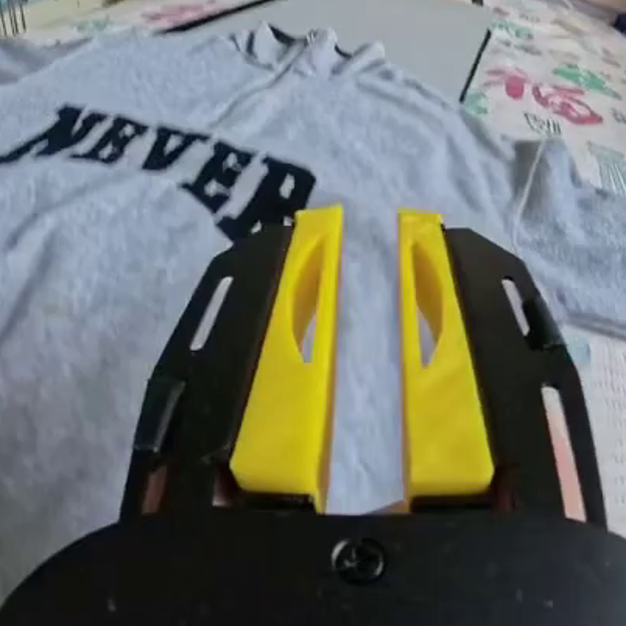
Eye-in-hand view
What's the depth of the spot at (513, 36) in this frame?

1109 millimetres

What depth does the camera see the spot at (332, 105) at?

590 millimetres

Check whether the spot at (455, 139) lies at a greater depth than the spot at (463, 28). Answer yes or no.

no

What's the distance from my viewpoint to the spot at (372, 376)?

339 millimetres

